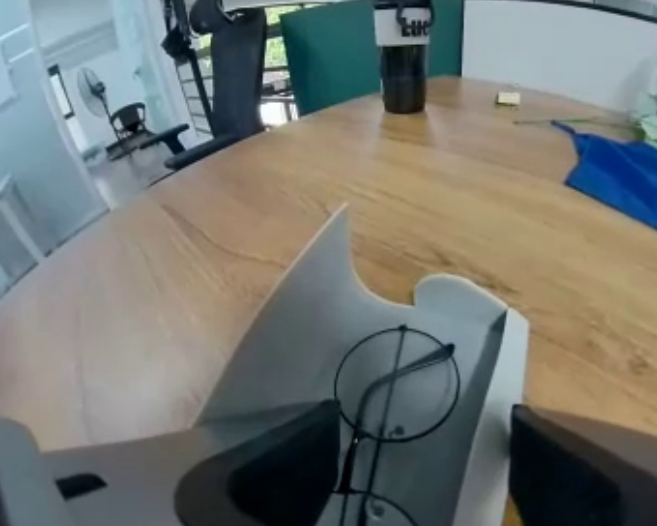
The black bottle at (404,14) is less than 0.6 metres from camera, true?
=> Yes.
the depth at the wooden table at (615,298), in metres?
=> 0.121 metres.
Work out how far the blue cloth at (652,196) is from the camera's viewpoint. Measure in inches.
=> 6.4 inches.
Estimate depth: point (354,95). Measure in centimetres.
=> 94.9 centimetres.
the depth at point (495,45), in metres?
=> 0.531 metres.
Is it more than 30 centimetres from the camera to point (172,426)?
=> No.
